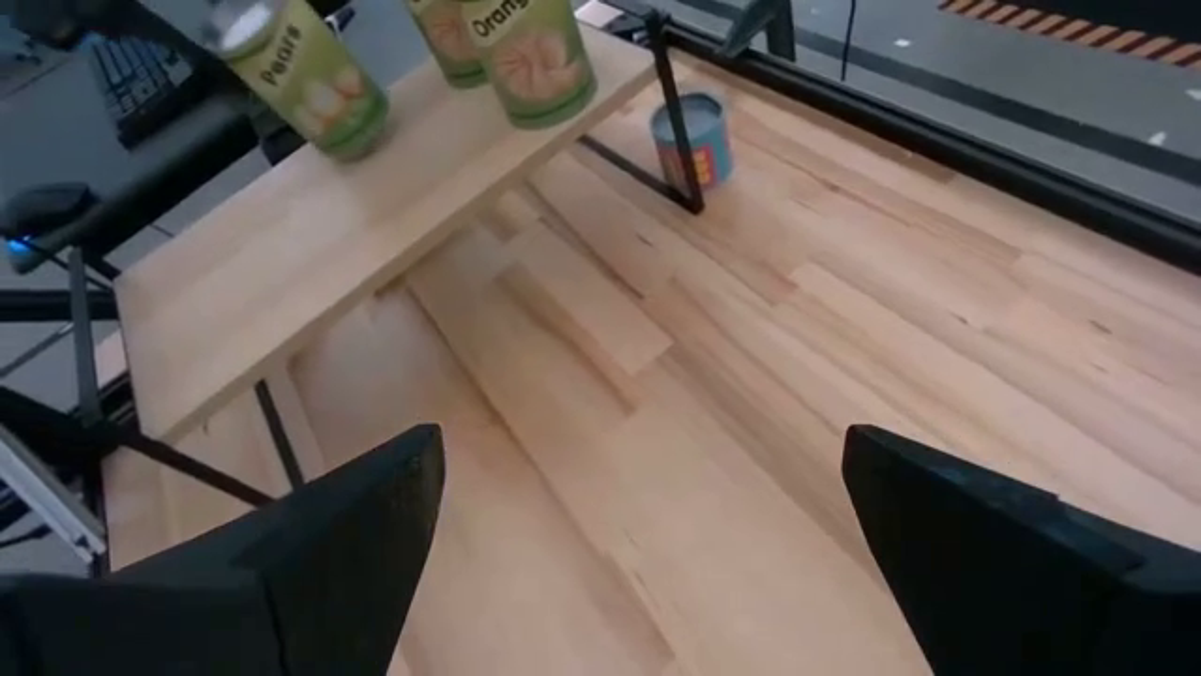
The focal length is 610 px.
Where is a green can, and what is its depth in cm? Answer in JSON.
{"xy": [522, 30], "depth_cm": 34.6}
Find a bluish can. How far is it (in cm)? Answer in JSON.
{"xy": [702, 106], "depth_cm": 51.1}
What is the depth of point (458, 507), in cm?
43.3
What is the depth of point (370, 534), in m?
0.078
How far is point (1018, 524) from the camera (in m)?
0.070
